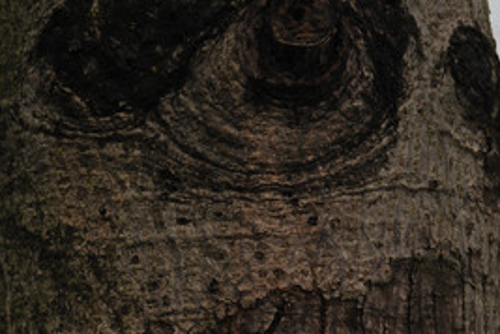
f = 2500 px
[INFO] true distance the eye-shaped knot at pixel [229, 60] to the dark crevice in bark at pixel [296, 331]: 12.3 centimeters.
